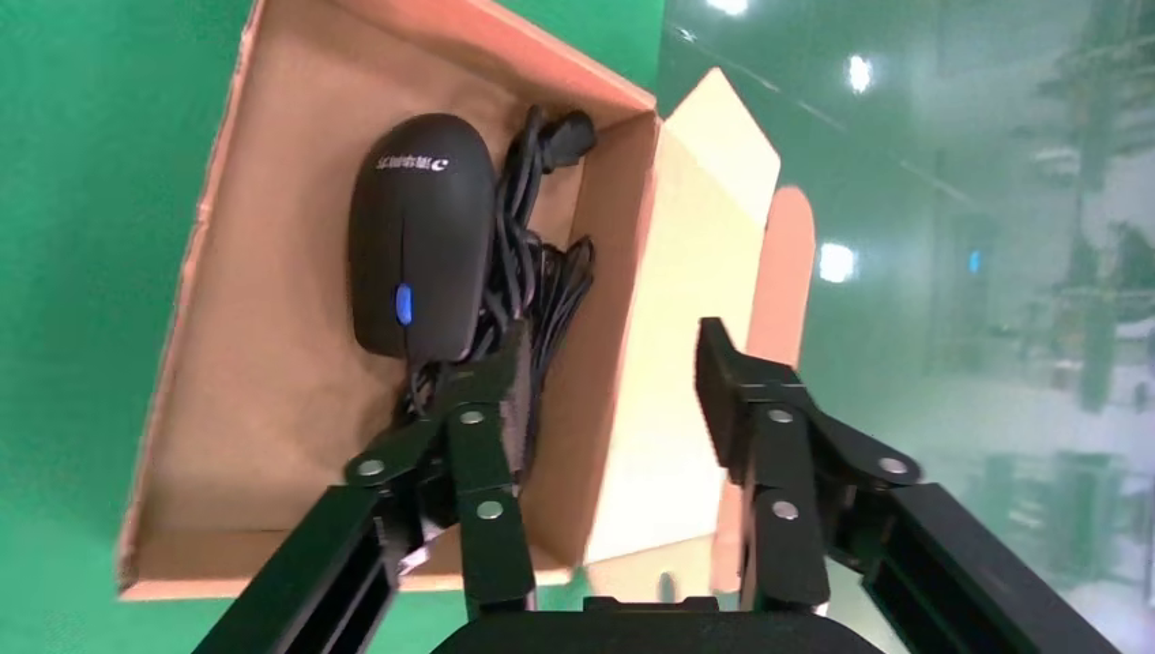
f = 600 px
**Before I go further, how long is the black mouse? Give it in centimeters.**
8.7 cm.

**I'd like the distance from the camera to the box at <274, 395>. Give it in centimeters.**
20.1 cm.

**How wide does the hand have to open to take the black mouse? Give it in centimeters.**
5.0 cm.

